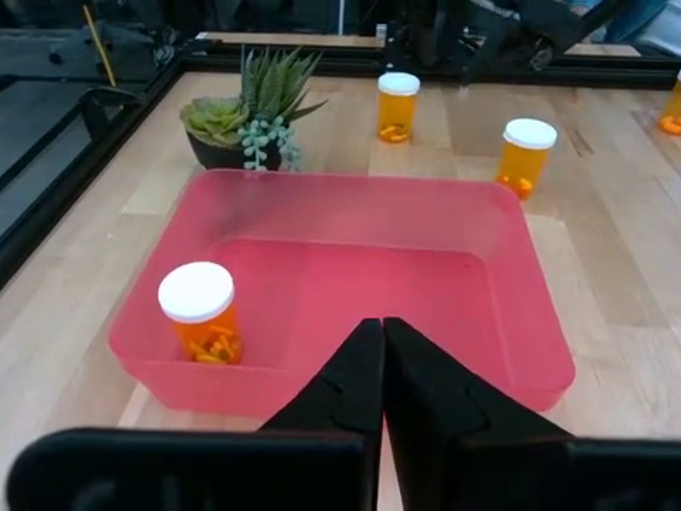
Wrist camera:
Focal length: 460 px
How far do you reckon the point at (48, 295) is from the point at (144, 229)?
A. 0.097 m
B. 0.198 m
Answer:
A.
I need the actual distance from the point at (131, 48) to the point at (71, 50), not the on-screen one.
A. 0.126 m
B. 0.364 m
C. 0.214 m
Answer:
B.
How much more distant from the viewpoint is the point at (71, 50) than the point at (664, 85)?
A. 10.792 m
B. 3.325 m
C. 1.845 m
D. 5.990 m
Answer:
C.
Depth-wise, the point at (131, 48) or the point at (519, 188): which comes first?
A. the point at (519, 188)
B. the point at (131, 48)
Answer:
A.
